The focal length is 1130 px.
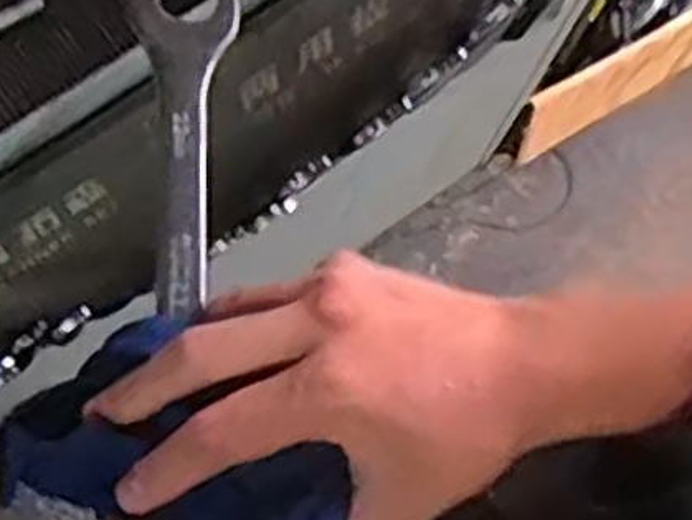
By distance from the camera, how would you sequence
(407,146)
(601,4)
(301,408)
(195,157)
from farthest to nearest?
(601,4)
(407,146)
(195,157)
(301,408)

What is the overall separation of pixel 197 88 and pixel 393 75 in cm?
21.1

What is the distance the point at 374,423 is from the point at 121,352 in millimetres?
96

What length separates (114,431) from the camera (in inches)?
14.88

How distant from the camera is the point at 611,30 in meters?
1.387

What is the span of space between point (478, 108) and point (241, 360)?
29.08 inches

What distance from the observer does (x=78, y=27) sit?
1.622 feet

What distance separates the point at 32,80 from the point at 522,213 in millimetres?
1106

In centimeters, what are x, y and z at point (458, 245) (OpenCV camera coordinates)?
(14.8, -1.9, 151.2)

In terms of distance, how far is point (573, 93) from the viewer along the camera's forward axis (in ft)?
4.346

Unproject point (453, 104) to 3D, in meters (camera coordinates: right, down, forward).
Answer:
(0.099, -0.143, 1.058)

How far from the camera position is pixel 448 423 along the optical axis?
371 mm

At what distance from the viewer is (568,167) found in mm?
1546

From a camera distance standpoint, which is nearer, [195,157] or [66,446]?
[66,446]

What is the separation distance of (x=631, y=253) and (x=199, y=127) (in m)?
1.197

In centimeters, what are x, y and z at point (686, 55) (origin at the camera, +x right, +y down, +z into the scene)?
(42.2, -25.4, 144.7)

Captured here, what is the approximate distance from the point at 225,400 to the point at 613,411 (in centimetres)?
12.7

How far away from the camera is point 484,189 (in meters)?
1.521

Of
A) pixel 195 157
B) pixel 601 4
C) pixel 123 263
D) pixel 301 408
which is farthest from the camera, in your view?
pixel 601 4

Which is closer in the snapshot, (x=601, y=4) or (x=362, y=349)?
(x=362, y=349)

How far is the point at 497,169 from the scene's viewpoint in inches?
60.40

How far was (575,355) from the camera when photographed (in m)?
0.379

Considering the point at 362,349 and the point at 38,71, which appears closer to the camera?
the point at 362,349
